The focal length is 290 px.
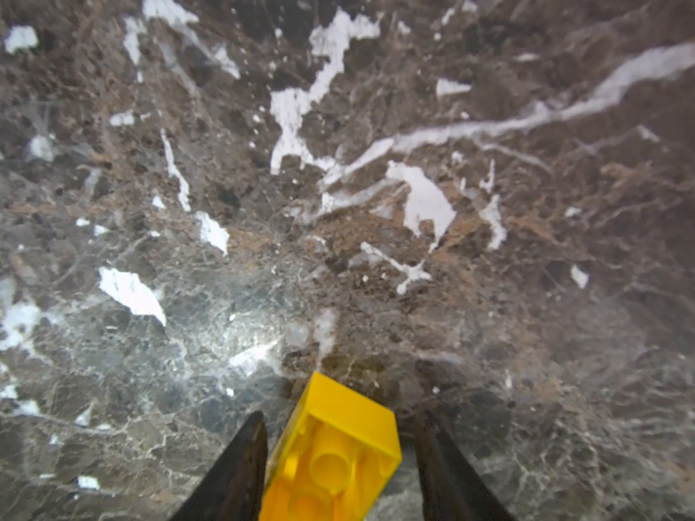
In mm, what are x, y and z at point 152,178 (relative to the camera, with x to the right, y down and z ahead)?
(-66, -26, 97)

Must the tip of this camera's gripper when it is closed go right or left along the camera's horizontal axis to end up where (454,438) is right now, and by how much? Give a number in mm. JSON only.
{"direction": "right", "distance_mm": 44}

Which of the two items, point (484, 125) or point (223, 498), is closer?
point (223, 498)

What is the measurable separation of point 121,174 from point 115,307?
0.148 feet

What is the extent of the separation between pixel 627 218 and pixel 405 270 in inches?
2.79

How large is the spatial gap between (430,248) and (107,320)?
120mm

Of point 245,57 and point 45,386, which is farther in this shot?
point 45,386

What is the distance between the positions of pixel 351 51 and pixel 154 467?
6.39 inches

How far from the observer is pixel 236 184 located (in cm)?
9.6

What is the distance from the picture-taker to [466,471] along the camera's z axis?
6.9 cm

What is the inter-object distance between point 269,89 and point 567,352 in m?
0.129

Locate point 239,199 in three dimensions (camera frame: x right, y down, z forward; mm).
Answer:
(-36, -19, 97)

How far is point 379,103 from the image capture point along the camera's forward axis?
0.091 metres

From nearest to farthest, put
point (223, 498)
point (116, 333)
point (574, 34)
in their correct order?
point (223, 498) → point (574, 34) → point (116, 333)

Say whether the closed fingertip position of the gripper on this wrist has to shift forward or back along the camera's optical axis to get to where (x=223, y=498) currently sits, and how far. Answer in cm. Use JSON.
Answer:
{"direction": "back", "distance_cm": 3.2}

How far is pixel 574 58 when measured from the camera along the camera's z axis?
3.44 inches

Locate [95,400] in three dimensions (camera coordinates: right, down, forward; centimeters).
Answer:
(-9.9, 5.2, 11.3)

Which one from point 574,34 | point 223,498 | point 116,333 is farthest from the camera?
point 116,333

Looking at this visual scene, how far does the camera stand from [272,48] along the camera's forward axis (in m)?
0.089

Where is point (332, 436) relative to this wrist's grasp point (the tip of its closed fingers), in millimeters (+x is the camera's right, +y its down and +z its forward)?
(-1, 0, -5)

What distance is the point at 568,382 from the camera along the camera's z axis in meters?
0.106

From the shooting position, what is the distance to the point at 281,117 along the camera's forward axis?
0.303ft

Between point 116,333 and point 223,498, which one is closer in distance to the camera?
point 223,498

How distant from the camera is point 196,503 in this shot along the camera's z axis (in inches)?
2.39

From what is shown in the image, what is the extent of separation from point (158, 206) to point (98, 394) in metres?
0.075

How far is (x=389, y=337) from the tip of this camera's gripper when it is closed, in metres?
0.033

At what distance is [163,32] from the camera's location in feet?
0.291
